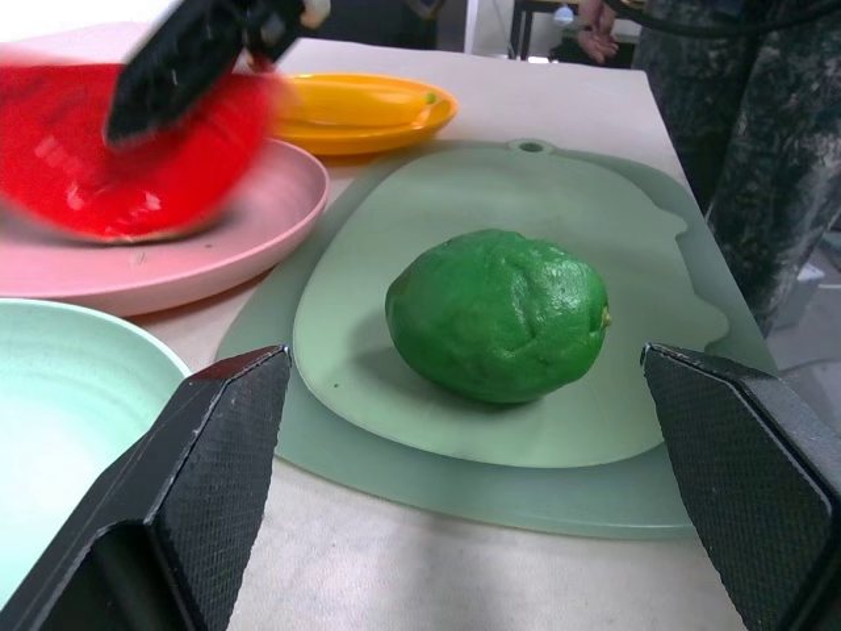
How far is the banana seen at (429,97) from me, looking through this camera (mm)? Depth: 429 millimetres.
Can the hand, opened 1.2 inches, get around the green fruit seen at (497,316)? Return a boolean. False
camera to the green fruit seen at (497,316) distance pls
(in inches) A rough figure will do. Depth: 6 inches.
